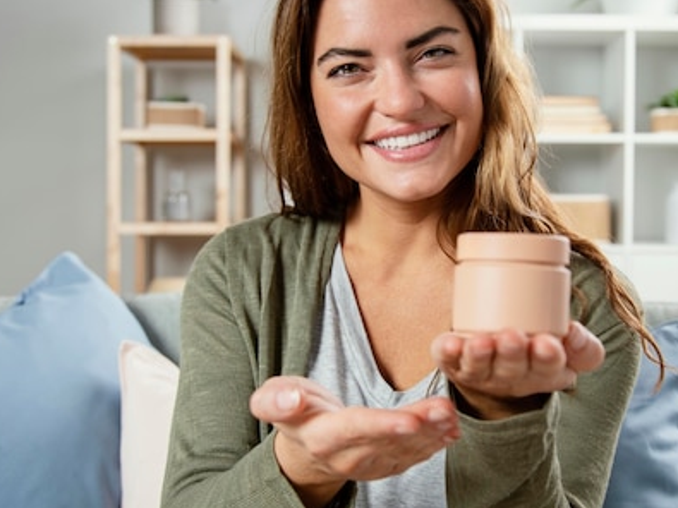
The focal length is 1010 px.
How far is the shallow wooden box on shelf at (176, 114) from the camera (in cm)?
384.6
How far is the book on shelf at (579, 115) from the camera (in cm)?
380.7
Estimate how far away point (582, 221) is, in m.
3.838
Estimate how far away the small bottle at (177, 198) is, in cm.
392.6
